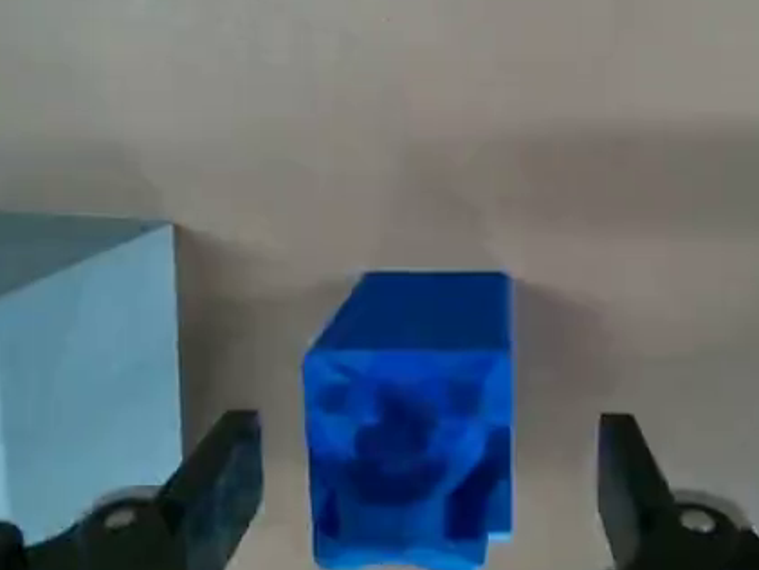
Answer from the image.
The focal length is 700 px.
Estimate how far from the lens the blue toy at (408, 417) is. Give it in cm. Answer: 14.4cm
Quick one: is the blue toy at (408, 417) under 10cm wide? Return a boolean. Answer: true
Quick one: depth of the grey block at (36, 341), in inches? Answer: 6.1in
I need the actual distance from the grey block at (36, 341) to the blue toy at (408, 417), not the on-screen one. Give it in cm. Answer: 8.5cm
